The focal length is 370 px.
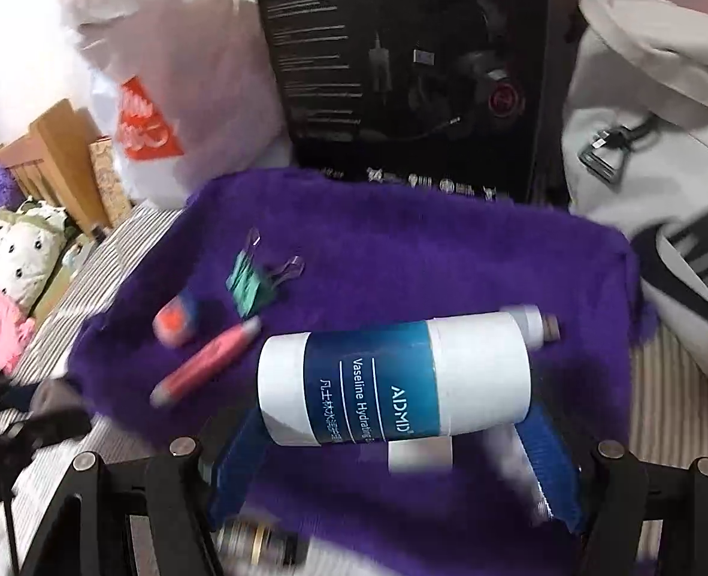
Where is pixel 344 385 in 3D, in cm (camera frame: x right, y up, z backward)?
(-0.3, -2.5, -9.4)

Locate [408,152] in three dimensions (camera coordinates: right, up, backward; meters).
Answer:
(0.041, 0.105, -0.270)

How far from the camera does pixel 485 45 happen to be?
181 millimetres

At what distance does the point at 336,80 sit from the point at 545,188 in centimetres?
18.2

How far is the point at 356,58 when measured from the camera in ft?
0.74

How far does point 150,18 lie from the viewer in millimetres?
179

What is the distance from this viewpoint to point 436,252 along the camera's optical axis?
0.804ft

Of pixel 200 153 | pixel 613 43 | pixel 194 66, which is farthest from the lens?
pixel 200 153

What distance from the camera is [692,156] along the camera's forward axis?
13.0 cm

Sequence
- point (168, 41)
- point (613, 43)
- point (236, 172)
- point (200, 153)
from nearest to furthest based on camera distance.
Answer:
point (613, 43)
point (168, 41)
point (200, 153)
point (236, 172)

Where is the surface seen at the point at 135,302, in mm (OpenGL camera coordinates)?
(-166, -12, -244)

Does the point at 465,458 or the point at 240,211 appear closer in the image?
the point at 465,458

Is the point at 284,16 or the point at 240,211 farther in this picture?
the point at 240,211

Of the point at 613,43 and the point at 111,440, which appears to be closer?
the point at 613,43

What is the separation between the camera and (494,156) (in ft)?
0.79

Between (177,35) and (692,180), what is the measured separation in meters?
0.35

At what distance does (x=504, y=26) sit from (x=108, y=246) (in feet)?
1.42

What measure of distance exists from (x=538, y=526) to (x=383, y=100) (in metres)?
0.28

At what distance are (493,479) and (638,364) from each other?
0.12 m

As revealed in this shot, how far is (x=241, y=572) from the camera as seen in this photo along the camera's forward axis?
0.470 ft

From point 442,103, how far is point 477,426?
0.21m

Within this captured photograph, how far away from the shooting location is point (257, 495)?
0.462 ft

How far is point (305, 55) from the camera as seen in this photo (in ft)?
0.78
